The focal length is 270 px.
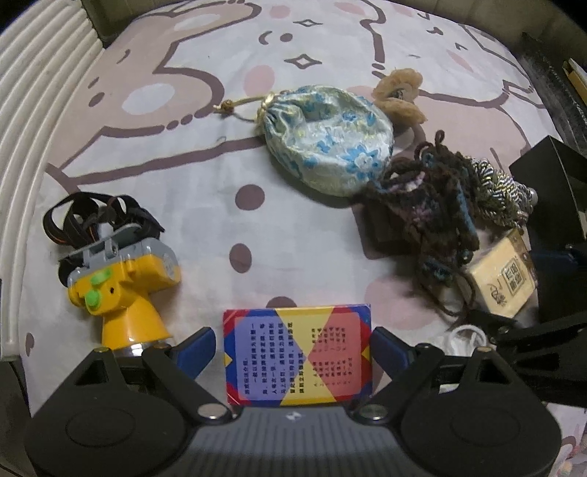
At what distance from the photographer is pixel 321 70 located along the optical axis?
20.9 centimetres

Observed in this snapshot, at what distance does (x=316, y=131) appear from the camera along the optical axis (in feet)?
0.56

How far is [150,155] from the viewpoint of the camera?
176 millimetres

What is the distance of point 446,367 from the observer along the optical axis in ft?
0.25

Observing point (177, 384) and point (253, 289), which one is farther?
point (253, 289)

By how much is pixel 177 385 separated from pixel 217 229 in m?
0.11

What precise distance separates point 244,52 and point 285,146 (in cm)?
14.7

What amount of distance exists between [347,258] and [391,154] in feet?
0.26

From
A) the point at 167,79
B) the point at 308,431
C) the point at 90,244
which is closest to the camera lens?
the point at 308,431

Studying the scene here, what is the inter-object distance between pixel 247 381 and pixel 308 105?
0.584 feet

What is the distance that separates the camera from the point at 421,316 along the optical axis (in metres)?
0.15

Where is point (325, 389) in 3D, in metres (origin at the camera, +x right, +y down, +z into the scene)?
(0.015, 0.073, 0.125)

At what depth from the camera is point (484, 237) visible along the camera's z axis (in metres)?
0.17

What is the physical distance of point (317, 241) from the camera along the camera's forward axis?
6.57 inches

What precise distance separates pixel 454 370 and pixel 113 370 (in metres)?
0.12

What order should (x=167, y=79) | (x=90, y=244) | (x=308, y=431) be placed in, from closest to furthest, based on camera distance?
(x=308, y=431), (x=90, y=244), (x=167, y=79)

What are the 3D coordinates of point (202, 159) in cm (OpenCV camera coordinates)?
(-6.9, -6.6, 17.9)

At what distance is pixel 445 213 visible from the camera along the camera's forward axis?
0.14m

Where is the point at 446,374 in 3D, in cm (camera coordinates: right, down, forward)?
(5.2, 4.3, 7.5)

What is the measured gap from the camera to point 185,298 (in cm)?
14.9

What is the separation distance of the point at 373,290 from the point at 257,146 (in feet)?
0.42

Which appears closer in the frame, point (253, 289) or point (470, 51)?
point (253, 289)

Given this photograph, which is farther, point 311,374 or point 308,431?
point 311,374
